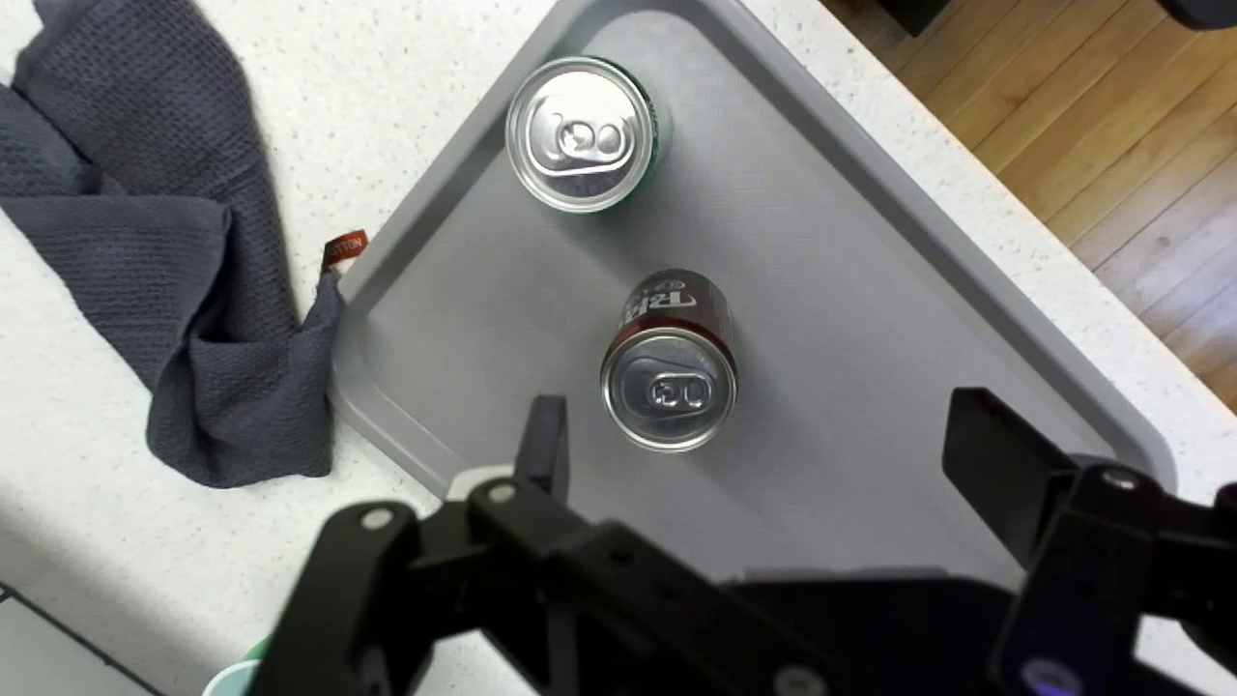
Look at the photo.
Question: Pulling the tray at (882, 317) to centre it in the picture: is the leading edge its left or right side?
Answer: left

Question: If the tray at (882, 317) gets towed away from the middle of the image, which side goes first, right or left?
Answer: right

